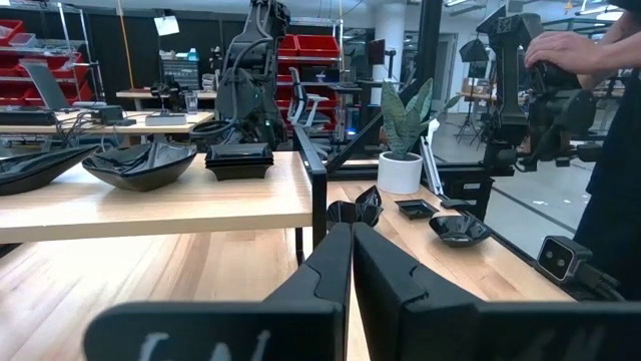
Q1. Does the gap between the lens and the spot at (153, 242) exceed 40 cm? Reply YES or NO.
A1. YES

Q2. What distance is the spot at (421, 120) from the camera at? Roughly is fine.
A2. It's about 66 cm away.

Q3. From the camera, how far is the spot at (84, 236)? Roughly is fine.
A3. 22 cm.

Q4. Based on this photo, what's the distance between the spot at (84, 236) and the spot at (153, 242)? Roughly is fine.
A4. roughly 30 cm

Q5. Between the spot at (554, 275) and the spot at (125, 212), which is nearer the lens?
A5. That would be the spot at (125, 212).

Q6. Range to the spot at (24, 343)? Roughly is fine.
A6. Roughly 31 cm from the viewpoint.

